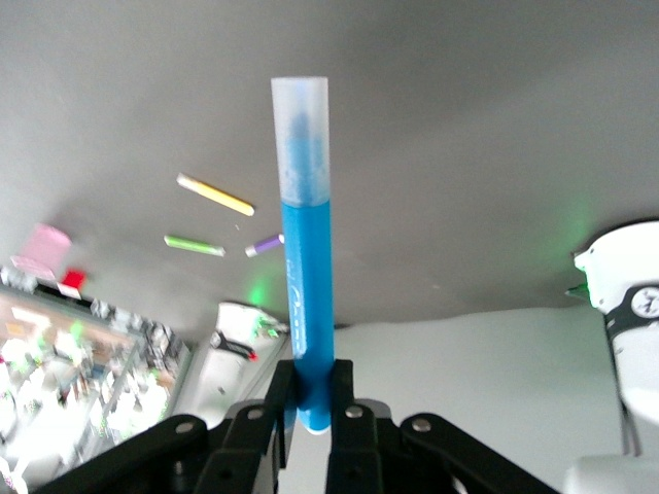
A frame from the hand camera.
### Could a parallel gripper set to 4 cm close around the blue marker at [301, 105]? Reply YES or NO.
YES

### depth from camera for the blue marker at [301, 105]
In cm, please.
11.1 cm

